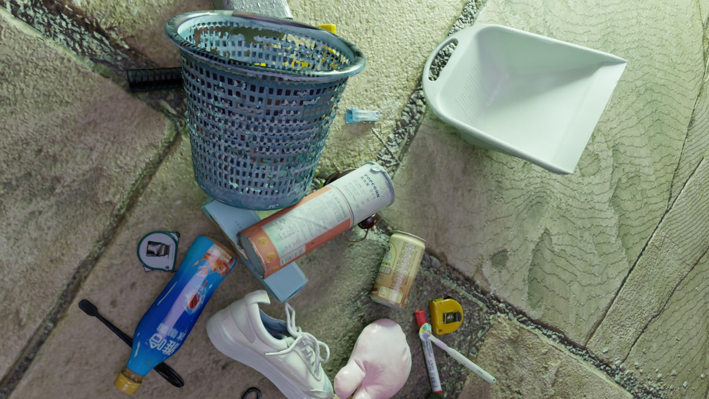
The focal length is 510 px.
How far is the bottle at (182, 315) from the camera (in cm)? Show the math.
Edges: (220, 243), (122, 390)
Actual size parallel to the image plane: about 23.5 cm
Size in the image = sqrt((220 - 122)^2 + (390 - 243)^2) = 177 px
Distance from the camera = focal length * actual size / size in the image = 510 * 23.5 / 177 = 67.7 cm
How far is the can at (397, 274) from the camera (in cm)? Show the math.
Edges: (410, 233), (386, 305)
Actual size parallel to the image plane: about 11.9 cm
Size in the image = sqrt((410 - 386)^2 + (305 - 233)^2) = 76 px
Distance from the camera = focal length * actual size / size in the image = 510 * 11.9 / 76 = 79.9 cm
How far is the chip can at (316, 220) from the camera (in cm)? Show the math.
Edges: (248, 257), (388, 175)
Actual size parallel to the image plane: about 21.8 cm
Size in the image = sqrt((388 - 248)^2 + (257 - 175)^2) = 162 px
Distance from the camera = focal length * actual size / size in the image = 510 * 21.8 / 162 = 68.6 cm
